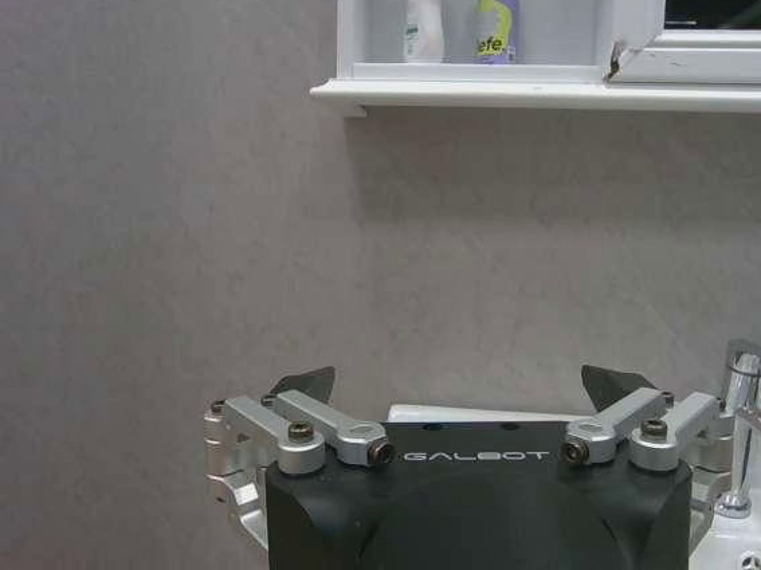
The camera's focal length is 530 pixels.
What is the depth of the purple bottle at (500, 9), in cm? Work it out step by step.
True size ≈ 4.2 cm
Edge pixels: (478, 9), (518, 10)
Apparent size = sqrt((518 - 478)^2 + (10 - 9)^2) = 40 px
Distance = focal length * true size / apparent size = 530 * 4.2 / 40 = 55.6 cm
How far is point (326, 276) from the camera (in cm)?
66.3
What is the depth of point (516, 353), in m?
0.649
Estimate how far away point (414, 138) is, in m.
0.632
